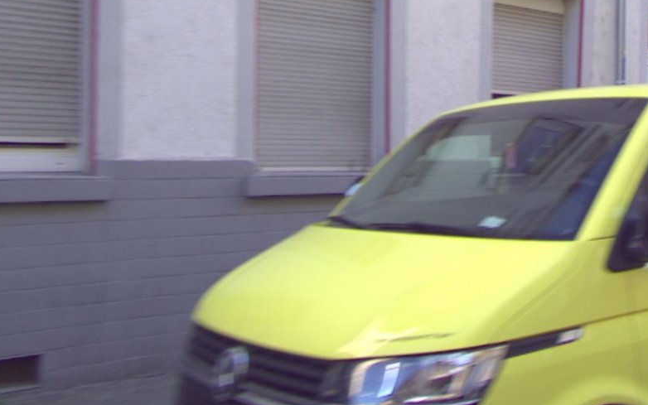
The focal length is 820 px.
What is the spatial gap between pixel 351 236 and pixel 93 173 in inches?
102

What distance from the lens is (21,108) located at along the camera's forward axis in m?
5.35

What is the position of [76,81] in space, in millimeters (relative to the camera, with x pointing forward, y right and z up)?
(5476, -1502, 733)

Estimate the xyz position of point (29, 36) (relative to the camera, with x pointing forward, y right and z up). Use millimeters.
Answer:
(5302, -1720, 964)

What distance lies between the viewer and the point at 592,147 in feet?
9.59

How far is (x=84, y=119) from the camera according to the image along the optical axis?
5449mm

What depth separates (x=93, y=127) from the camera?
5.39 metres

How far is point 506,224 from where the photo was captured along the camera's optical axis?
9.51 feet

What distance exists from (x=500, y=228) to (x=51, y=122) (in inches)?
135

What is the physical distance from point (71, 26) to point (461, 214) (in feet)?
10.8

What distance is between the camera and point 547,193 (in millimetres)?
3043

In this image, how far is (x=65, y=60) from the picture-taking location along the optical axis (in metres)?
5.44

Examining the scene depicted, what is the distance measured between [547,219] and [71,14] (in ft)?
12.2

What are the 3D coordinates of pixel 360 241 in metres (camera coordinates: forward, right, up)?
(3.22, 0.15, -0.14)

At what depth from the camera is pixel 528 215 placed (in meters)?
2.89

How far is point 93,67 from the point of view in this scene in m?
5.35

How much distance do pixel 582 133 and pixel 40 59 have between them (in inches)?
142

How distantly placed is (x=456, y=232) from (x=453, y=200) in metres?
0.39
